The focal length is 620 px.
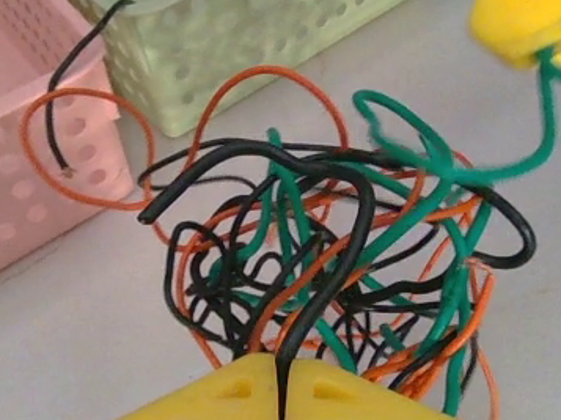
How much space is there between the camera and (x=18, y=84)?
352 millimetres

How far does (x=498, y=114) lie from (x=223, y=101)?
0.137m

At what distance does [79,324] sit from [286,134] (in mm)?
131

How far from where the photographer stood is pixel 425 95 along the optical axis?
0.314m

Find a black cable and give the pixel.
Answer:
(315, 257)

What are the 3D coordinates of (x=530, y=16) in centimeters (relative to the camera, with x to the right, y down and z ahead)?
(5.7, -4.4, 13.8)

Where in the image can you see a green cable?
(546, 99)

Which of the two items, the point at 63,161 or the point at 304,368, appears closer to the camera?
the point at 304,368

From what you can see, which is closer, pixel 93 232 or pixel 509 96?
pixel 93 232

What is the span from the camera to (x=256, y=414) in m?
0.076

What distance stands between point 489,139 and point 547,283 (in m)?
0.080

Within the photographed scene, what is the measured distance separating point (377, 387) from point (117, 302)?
0.189m

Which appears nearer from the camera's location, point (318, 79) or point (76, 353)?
point (76, 353)

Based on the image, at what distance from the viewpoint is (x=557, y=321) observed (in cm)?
22.8

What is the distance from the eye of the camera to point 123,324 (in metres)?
0.247

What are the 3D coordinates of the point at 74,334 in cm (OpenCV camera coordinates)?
(-8.1, 4.9, 24.7)

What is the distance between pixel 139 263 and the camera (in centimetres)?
26.5

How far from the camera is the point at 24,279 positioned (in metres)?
0.266

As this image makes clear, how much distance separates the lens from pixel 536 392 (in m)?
0.212
